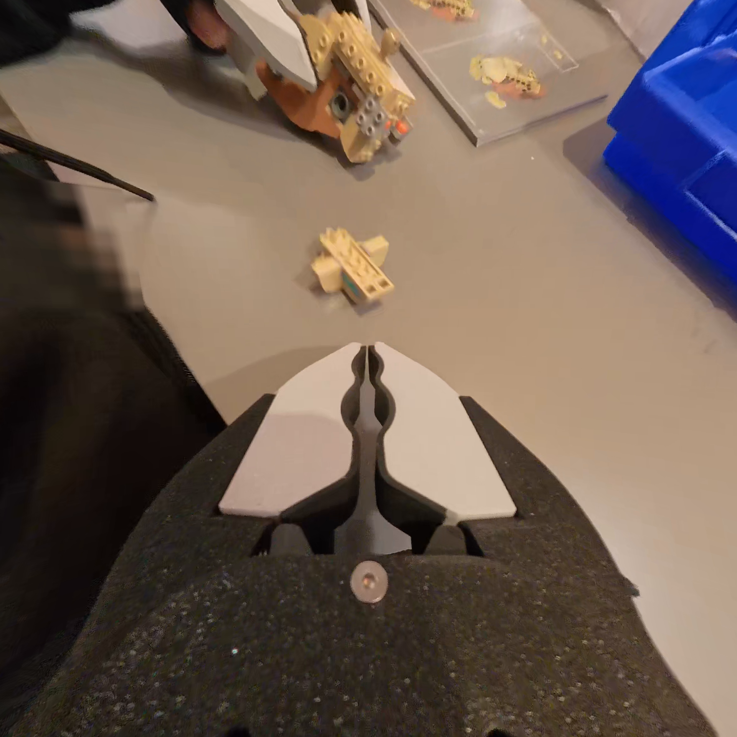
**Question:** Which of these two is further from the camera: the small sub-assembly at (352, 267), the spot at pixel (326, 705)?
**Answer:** small sub-assembly at (352, 267)

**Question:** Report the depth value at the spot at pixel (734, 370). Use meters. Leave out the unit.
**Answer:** 0.183

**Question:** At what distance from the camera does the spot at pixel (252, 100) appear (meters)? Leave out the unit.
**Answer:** 0.218

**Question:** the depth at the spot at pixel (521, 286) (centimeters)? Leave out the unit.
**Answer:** 18.9

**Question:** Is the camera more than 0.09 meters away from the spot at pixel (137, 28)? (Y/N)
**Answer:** Y

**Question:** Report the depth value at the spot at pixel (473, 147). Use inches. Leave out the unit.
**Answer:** 8.6

